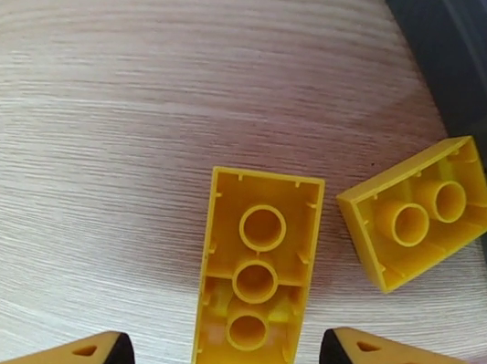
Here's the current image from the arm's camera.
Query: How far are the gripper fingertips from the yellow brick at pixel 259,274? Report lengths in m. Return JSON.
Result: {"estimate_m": 0.027}
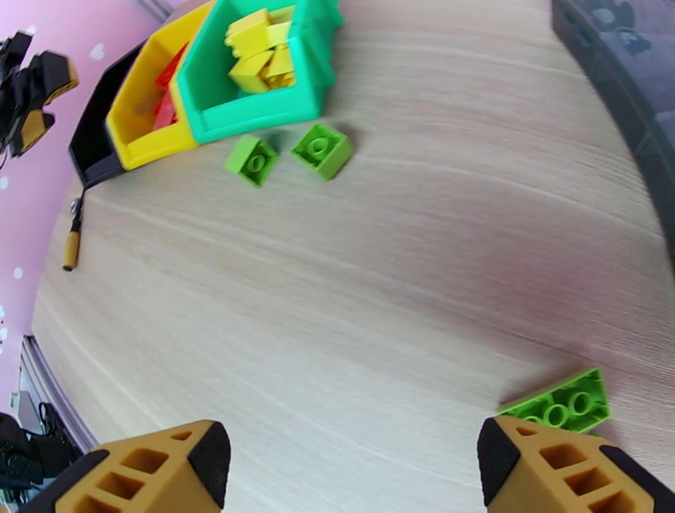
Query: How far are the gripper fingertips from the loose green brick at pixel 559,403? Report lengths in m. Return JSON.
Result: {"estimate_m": 0.132}
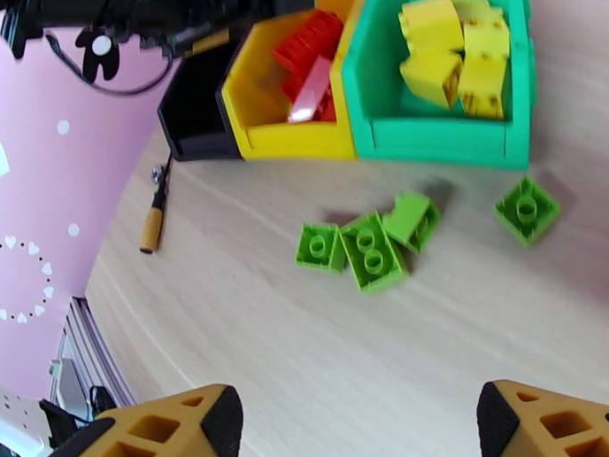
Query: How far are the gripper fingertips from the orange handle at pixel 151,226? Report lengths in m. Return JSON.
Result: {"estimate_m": 0.390}
